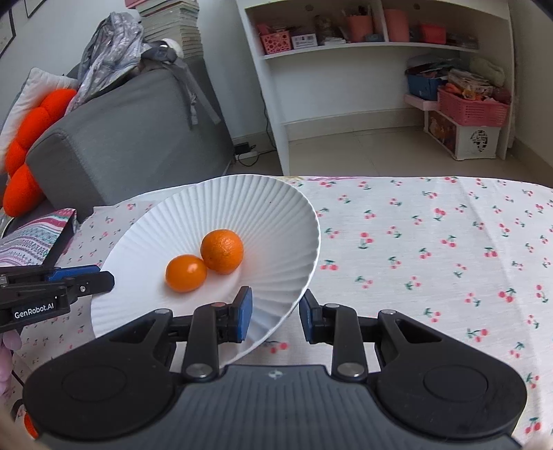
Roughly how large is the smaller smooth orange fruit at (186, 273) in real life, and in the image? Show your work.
Actual size ≈ 3.2 cm
Edge pixels: (186, 254), (186, 293)
Size in the image = 293 - 254 = 39 px
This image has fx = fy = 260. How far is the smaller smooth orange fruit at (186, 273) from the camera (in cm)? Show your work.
Distance from the camera = focal length × actual size / size in the image = 260 × 3.2 / 39 = 21.3 cm
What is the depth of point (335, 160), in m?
0.984
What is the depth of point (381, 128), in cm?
110.6
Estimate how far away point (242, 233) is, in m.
0.217
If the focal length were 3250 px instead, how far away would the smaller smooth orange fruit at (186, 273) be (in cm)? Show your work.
Distance from the camera = focal length × actual size / size in the image = 3250 × 3.2 / 39 = 266.7 cm
